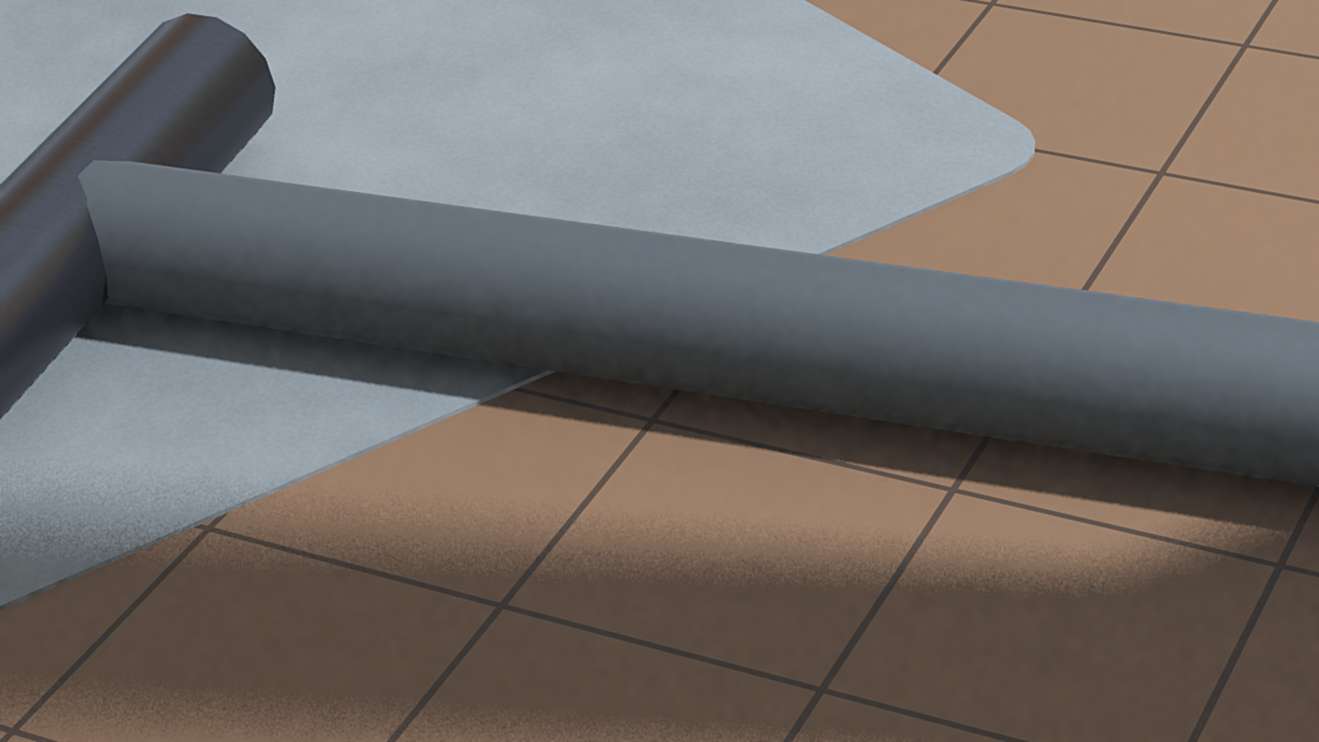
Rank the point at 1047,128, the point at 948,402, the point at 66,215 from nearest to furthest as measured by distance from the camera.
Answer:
the point at 948,402 → the point at 66,215 → the point at 1047,128

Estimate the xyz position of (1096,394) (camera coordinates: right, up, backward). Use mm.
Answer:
(66, -4, -463)

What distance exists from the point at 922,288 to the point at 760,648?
0.066m

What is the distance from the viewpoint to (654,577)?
0.461 m

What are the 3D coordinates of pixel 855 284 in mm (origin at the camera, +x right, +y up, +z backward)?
(31, 14, -478)

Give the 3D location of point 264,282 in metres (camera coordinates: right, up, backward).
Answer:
(-0.066, 0.015, -0.506)

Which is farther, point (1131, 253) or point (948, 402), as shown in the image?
point (1131, 253)

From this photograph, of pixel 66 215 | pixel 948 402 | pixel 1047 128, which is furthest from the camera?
pixel 1047 128

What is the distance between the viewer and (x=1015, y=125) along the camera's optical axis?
568 mm

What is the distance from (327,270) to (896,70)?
0.139m

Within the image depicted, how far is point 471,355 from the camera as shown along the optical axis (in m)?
0.503

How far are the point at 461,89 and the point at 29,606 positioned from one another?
166 millimetres

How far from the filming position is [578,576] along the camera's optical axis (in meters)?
0.462

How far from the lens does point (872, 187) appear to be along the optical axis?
55.2 cm

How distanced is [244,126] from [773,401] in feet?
0.420

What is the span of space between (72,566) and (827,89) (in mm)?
187

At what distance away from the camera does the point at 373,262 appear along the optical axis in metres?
0.499

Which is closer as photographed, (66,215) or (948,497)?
(948,497)

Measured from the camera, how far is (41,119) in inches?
23.22

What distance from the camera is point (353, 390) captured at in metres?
0.506

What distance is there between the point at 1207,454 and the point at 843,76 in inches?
5.90

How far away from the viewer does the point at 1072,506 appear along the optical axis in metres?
0.470
